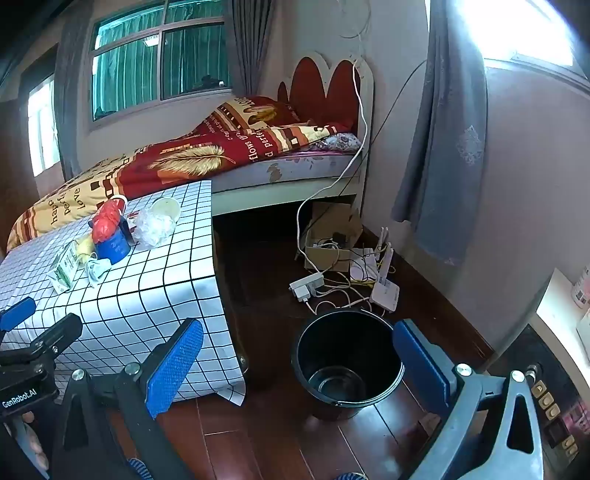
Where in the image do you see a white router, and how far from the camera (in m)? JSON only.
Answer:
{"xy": [385, 292], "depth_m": 0.823}

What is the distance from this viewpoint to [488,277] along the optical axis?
53.8 centimetres

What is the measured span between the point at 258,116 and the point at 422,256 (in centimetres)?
133.4

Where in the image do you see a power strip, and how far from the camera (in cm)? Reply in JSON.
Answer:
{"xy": [306, 284], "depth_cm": 85.0}

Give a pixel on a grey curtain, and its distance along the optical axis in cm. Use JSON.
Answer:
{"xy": [439, 148], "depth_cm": 47.0}

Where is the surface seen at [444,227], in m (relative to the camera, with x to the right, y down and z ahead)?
(0.394, -0.075, 0.515)

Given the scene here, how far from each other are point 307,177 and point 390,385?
0.82m

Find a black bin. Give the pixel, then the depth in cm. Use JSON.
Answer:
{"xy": [347, 355], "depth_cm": 57.5}

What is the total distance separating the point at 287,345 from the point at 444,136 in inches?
30.59

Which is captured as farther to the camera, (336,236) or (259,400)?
(336,236)

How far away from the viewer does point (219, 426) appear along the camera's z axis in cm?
45.5

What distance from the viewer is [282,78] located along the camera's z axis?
162.1 cm

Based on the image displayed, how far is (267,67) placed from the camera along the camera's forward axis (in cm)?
162.0

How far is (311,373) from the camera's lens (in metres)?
0.57

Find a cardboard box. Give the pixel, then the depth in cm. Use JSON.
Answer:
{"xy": [328, 236], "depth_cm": 115.4}

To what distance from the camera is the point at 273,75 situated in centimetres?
168.1

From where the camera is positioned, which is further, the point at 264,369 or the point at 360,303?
the point at 360,303

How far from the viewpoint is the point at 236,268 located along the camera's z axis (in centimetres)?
101.2

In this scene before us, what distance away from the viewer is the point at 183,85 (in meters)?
1.53

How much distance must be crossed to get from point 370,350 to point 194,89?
2.47 m

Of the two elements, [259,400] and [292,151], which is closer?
[259,400]

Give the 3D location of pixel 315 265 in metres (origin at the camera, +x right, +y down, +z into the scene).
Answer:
(0.072, 0.043, 0.945)
